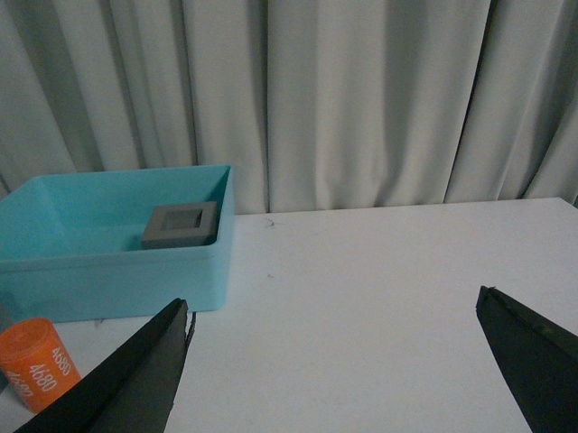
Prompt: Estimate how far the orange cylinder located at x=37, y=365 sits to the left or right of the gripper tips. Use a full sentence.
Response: The left-right offset of the orange cylinder located at x=37, y=365 with respect to the end effector is 22.5 centimetres to the left.

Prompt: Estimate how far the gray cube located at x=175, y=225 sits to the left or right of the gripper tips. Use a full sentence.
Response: The left-right offset of the gray cube located at x=175, y=225 with respect to the end effector is 15.8 centimetres to the left.

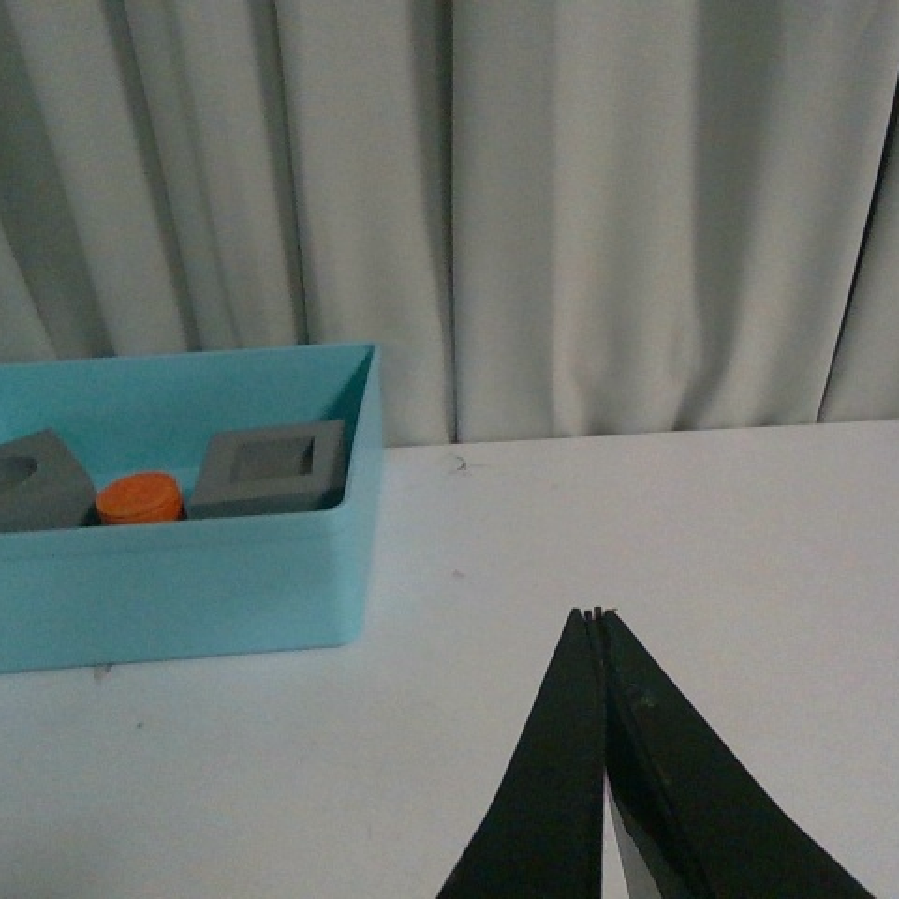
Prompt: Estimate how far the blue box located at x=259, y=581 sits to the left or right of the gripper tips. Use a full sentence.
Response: The left-right offset of the blue box located at x=259, y=581 with respect to the end effector is 14.1 centimetres to the left.

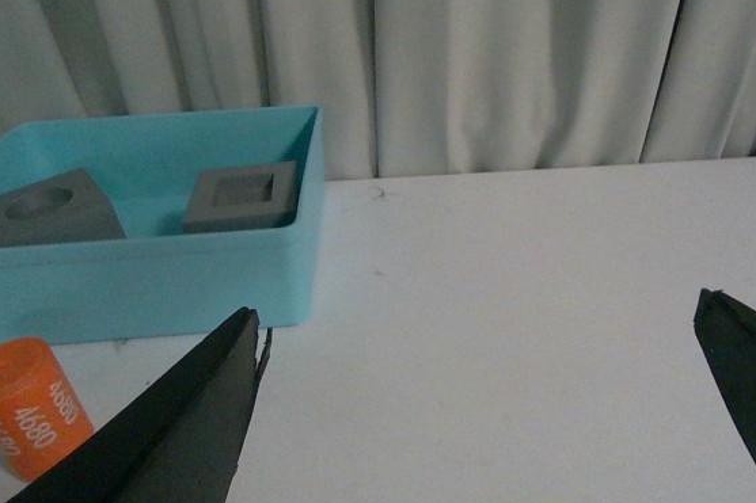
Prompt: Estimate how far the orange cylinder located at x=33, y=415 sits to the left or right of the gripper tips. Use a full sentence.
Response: The left-right offset of the orange cylinder located at x=33, y=415 with respect to the end effector is 22.6 centimetres to the left.

